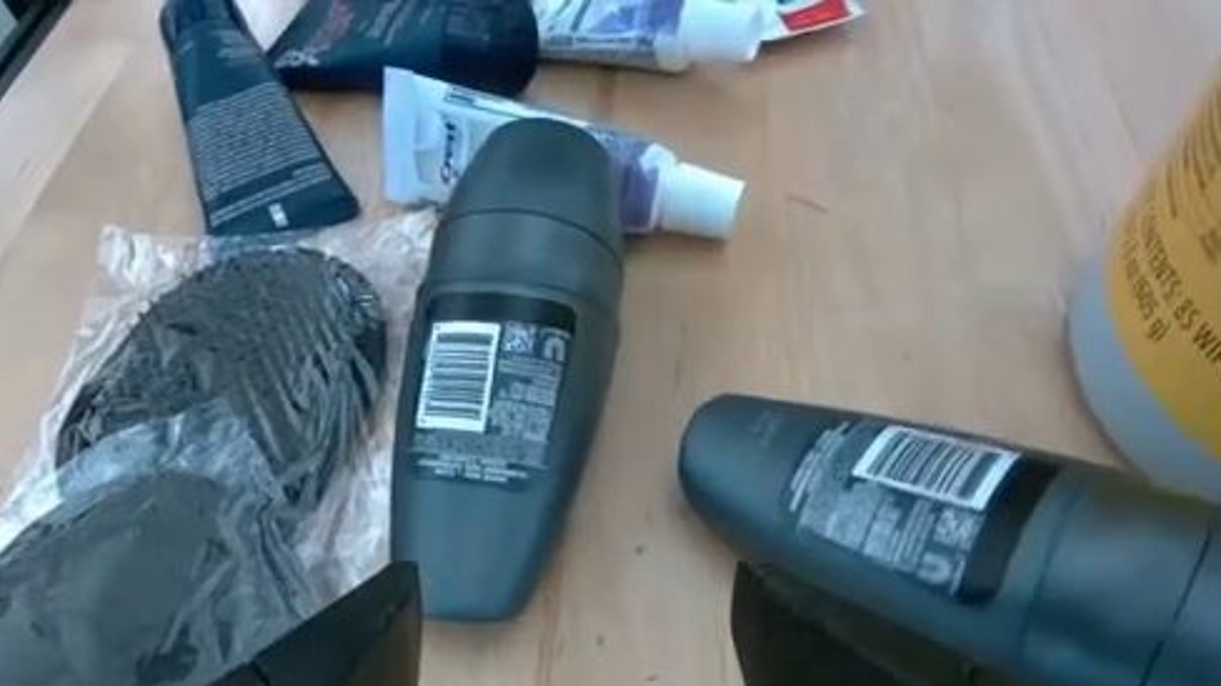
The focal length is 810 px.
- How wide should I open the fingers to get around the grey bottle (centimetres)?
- Around 4.2 centimeters.
